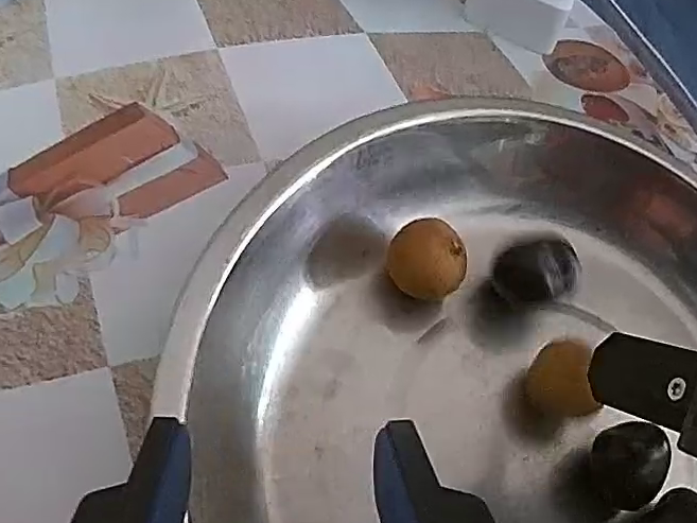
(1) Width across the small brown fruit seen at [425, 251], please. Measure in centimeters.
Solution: About 2.5 centimeters.
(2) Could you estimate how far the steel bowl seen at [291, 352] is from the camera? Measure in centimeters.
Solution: I'd say 18.9 centimeters.
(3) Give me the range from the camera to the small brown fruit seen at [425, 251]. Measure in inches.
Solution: Depth: 7.5 inches.
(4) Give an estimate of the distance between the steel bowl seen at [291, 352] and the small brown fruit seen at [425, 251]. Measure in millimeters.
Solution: The distance is about 50 millimeters.
